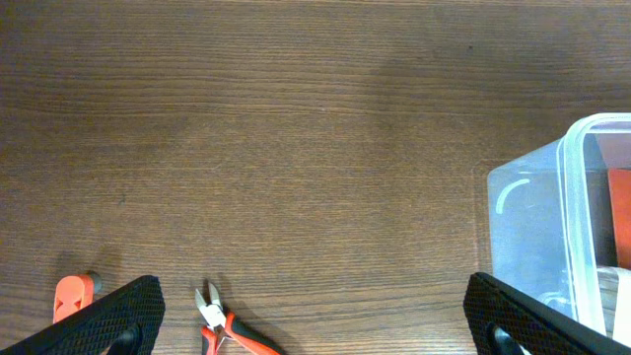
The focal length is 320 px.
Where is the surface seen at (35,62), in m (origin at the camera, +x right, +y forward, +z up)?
(-0.234, 0.264, 0.096)

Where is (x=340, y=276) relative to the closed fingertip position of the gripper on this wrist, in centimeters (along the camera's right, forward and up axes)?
(1.9, 14.8, -4.1)

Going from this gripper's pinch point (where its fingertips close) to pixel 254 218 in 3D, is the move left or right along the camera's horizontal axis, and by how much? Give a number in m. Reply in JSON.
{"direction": "left", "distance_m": 0.047}

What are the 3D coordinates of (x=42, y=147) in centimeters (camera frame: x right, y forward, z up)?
(-21.8, 25.2, 2.5)

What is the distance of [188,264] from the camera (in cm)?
24.0

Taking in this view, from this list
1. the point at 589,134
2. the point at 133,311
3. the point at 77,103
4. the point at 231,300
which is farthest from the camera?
the point at 77,103

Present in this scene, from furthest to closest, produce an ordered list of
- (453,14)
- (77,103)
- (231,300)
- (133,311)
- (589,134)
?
(453,14) → (77,103) → (231,300) → (589,134) → (133,311)

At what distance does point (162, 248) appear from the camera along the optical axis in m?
0.242

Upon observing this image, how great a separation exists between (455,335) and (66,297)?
280 millimetres

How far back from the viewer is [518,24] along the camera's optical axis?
11.27 inches

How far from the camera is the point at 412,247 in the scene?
248mm

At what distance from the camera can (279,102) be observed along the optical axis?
265 millimetres

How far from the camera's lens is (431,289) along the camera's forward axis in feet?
0.799

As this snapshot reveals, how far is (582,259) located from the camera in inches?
6.03

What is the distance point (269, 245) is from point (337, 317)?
7.4cm

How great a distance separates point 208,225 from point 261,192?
0.156ft

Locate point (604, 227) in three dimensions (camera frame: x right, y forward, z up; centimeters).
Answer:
(23.2, 25.5, -3.9)

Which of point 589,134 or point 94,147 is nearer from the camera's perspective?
point 589,134

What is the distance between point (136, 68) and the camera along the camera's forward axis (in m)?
0.266

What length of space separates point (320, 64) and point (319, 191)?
109 mm

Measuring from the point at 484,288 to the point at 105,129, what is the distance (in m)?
0.283

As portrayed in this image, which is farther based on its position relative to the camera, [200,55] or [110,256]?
[200,55]

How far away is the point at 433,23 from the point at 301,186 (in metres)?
0.188

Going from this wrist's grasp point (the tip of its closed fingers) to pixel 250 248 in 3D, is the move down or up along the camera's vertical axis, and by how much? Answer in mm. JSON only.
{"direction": "down", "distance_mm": 20}

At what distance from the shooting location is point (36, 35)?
268mm

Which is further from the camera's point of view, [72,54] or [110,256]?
[72,54]

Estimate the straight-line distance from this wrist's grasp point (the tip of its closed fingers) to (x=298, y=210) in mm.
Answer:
156
